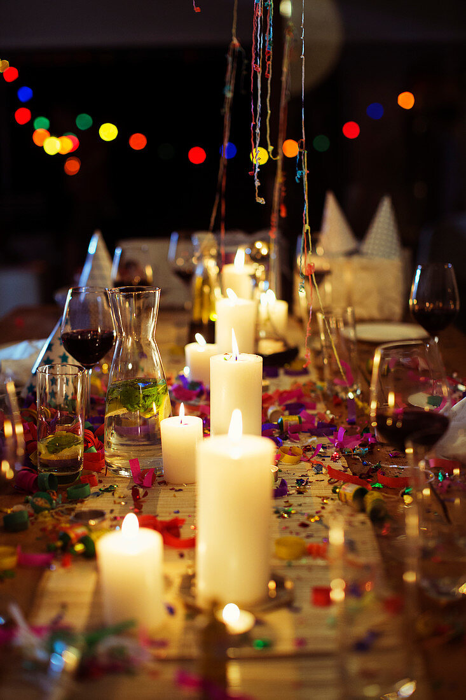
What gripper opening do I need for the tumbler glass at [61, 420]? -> 0.06 m
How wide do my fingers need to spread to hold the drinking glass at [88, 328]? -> 0.07 m
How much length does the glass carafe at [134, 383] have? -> 0.24 m
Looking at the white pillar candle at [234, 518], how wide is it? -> 0.07 m
